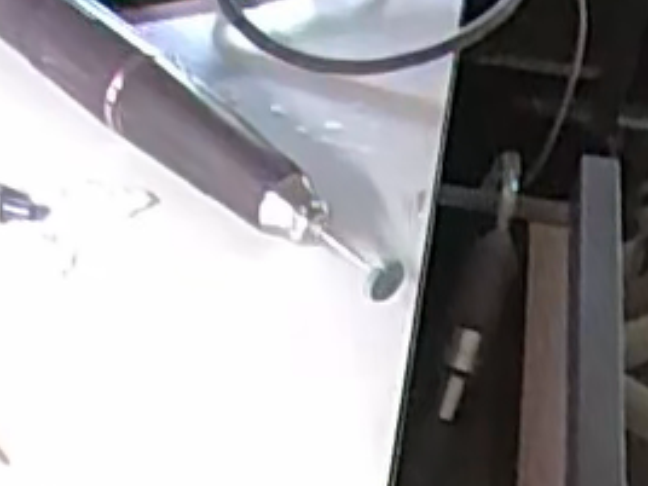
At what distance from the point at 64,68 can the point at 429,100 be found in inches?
4.46

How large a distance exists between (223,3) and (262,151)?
4.79 inches

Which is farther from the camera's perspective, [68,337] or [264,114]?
[264,114]

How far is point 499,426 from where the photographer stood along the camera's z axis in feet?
1.729

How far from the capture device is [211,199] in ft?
1.208

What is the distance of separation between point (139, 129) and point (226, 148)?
0.035 m

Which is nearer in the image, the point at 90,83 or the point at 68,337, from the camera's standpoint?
the point at 68,337

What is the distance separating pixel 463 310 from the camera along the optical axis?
1.763ft

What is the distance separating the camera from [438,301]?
0.533 m

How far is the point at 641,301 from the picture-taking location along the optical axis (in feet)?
5.563

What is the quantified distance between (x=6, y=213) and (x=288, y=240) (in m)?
0.079

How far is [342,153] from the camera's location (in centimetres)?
40.8

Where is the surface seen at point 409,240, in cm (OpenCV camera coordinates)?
(2.3, -0.1, 37.1)

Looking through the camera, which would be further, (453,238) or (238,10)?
(453,238)

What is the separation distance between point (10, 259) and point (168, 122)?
0.059 meters

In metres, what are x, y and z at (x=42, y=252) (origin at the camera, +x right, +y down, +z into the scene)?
(-0.075, 0.002, 0.358)

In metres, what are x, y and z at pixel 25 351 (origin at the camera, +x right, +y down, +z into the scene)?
(-0.075, 0.027, 0.338)

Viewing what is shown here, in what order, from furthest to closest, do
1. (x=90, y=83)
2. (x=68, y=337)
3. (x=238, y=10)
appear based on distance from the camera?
(x=238, y=10) → (x=90, y=83) → (x=68, y=337)

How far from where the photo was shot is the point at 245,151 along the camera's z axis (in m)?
0.362

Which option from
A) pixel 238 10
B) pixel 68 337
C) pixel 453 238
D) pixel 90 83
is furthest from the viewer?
pixel 453 238

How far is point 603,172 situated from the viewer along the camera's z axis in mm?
577

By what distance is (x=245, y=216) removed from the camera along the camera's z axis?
14.19 inches

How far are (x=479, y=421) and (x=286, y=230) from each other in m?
0.201
